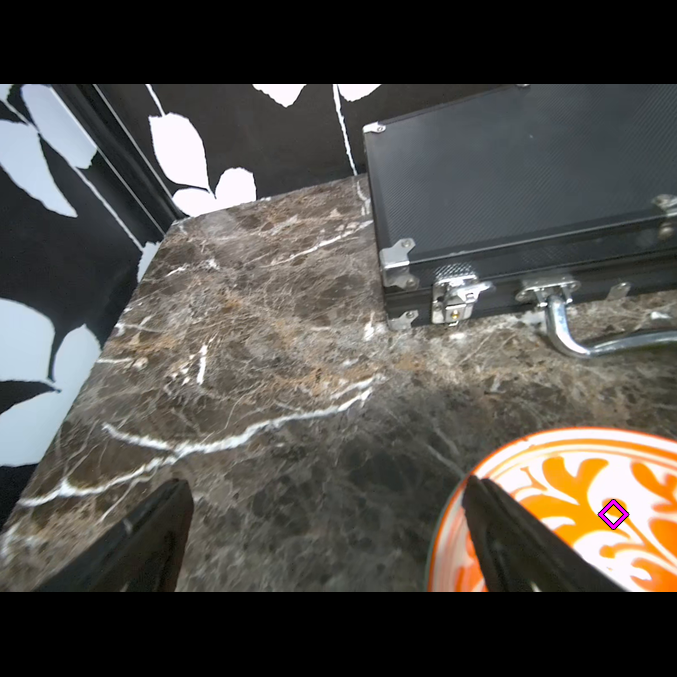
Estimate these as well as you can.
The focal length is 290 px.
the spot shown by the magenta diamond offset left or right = 0.103 m right
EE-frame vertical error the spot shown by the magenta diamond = 0.013 m down
